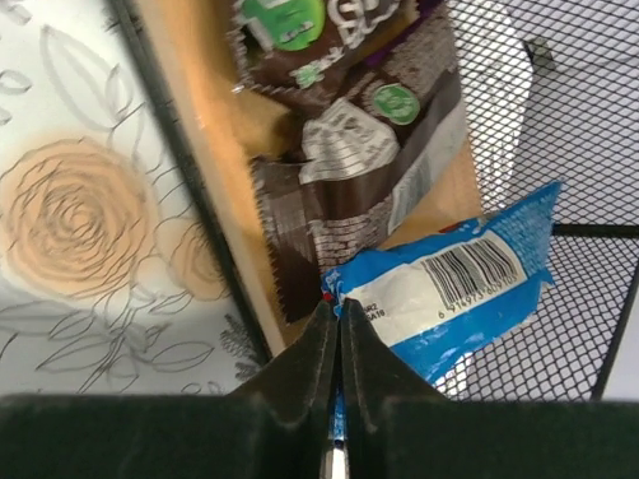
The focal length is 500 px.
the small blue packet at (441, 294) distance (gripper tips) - 3 centimetres
